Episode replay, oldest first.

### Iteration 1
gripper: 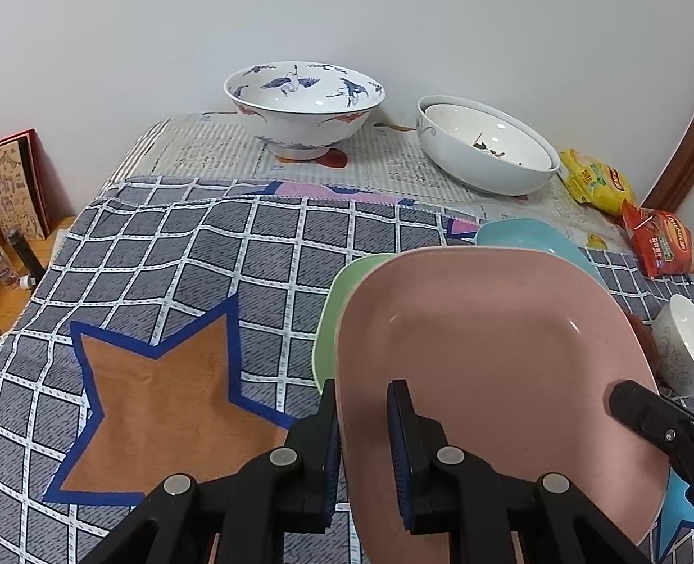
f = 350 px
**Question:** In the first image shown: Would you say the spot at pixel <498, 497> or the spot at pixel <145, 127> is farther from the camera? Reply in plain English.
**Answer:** It's the spot at pixel <145, 127>.

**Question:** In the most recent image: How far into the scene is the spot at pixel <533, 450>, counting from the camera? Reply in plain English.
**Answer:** The depth is 4.6 inches.


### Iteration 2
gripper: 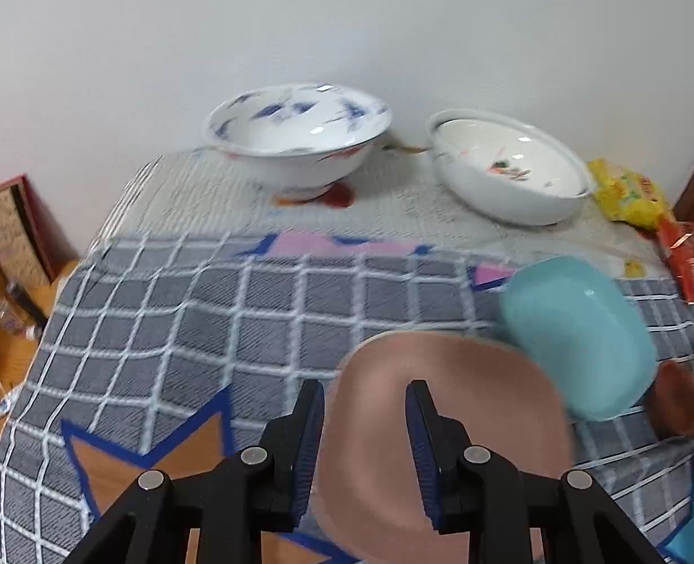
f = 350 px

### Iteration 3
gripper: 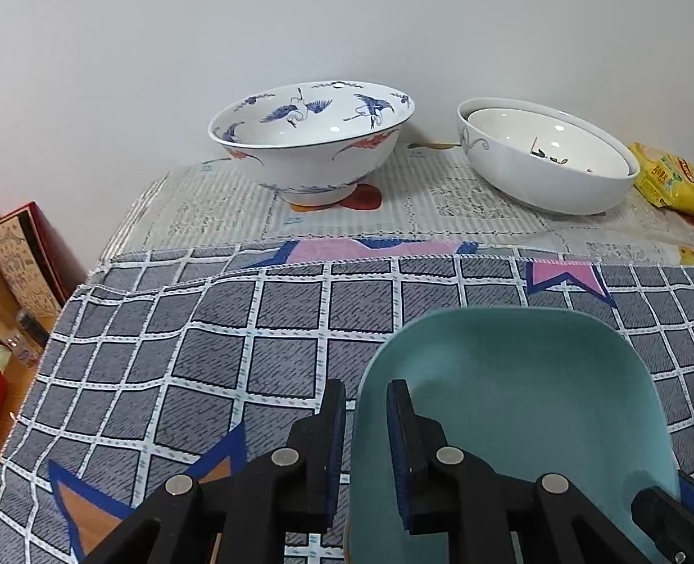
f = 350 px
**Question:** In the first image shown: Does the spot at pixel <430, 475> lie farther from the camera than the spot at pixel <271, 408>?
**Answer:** no

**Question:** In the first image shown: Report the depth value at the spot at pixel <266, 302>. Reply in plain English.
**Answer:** Close to 9.6 inches.

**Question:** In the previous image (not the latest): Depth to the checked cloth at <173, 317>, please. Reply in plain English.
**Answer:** Estimated at 8.9 inches.

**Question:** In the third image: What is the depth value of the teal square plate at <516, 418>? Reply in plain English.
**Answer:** I'd say 5.2 inches.

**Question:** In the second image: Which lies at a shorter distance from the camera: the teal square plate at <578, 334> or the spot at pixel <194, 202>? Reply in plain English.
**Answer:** It looks like the teal square plate at <578, 334> is nearer.

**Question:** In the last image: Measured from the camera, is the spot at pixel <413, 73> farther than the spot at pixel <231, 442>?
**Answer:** yes

